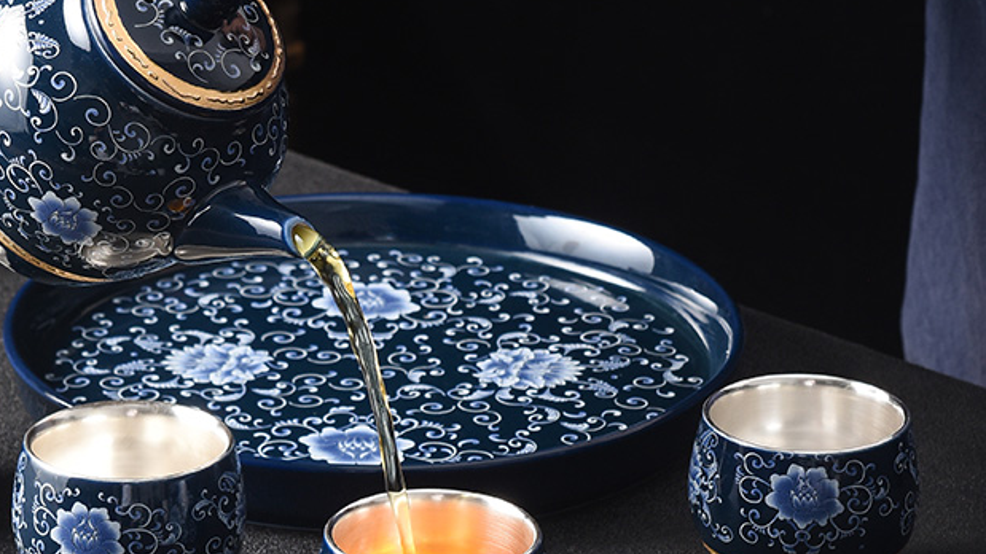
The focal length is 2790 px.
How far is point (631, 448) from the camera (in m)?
0.856
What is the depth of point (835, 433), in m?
0.848
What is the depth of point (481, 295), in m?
1.004
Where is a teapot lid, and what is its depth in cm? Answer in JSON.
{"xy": [187, 24], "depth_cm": 76.7}
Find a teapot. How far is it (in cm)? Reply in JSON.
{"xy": [117, 105], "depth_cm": 76.1}
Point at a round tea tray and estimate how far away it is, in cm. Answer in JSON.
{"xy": [451, 341], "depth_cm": 96.3}
